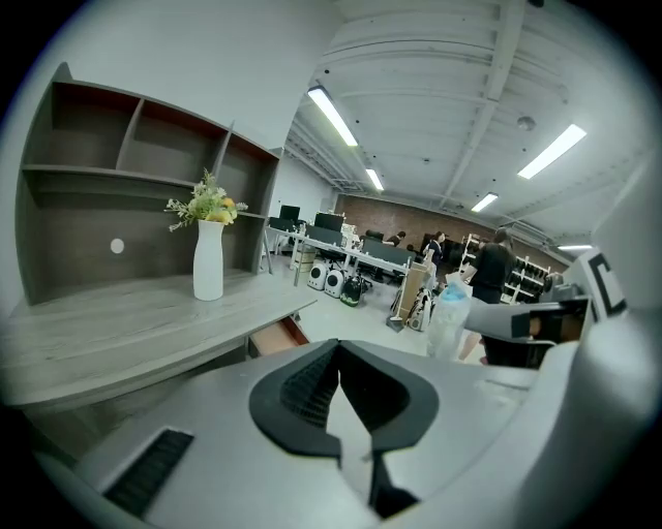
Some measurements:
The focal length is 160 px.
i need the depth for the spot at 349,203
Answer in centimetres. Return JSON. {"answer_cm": 528}
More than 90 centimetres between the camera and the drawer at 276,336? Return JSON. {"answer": false}
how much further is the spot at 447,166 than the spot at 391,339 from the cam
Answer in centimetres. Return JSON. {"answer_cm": 77}
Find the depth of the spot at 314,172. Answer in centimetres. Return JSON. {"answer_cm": 453}
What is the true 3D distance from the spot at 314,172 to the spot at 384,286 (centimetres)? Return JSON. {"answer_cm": 402}
